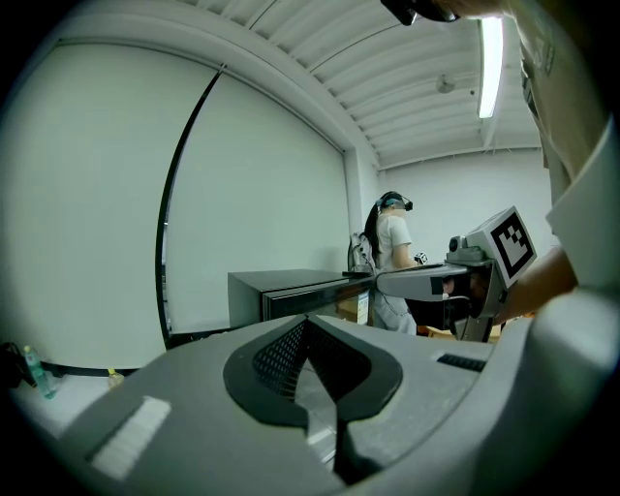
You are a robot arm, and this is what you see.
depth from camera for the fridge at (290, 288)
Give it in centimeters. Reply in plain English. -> From the lens, the fridge at (290, 288) is about 29.5 centimeters away.
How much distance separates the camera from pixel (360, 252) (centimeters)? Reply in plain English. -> From where the picture was taken, pixel (360, 252) is about 99.6 centimeters away.
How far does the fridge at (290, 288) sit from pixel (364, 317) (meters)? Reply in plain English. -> A straight line from pixel (364, 317) to the fridge at (290, 288) would be 0.287 meters long.
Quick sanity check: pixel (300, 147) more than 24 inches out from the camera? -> yes
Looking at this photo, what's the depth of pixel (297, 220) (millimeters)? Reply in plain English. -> Pixel (297, 220) has a depth from the camera of 1215 millimeters.
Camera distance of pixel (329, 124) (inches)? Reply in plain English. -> The range from the camera to pixel (329, 124) is 55.8 inches.
